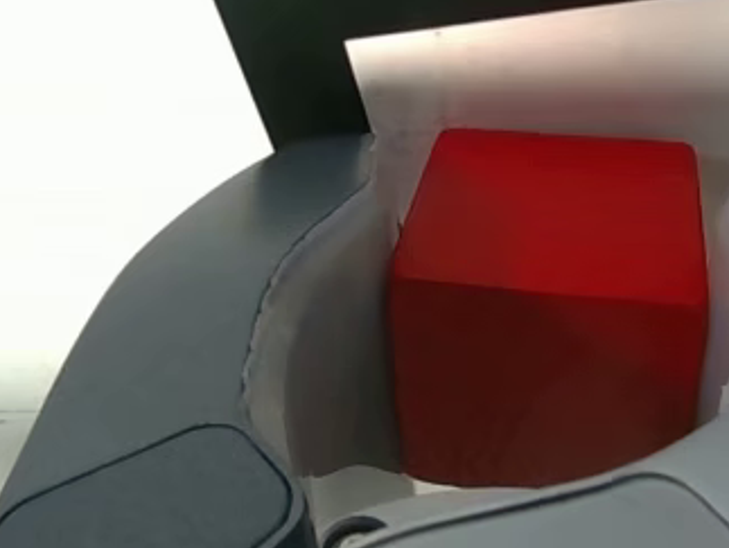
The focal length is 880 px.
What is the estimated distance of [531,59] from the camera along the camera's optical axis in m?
0.131

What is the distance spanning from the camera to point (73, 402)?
0.268 feet

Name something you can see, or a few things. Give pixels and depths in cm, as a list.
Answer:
- red cube (551, 303): 10.7 cm

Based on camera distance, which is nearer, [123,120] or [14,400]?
[123,120]

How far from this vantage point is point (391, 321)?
11.4 cm

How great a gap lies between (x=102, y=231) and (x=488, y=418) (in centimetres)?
9.2

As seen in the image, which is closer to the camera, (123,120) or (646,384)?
(646,384)

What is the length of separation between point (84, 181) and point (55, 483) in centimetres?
10.1

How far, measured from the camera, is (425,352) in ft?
0.378

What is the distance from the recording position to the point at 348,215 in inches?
4.01

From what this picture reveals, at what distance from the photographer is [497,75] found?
0.134m

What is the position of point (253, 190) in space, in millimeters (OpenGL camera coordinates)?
(-13, 10, -107)

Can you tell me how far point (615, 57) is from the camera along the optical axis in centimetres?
12.8

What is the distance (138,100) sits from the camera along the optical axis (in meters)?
0.149

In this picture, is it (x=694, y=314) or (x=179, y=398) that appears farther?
(x=694, y=314)

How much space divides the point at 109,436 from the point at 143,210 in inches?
3.79

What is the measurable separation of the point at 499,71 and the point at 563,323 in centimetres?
4.5

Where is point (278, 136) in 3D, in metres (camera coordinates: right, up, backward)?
(-0.015, 0.024, -0.150)
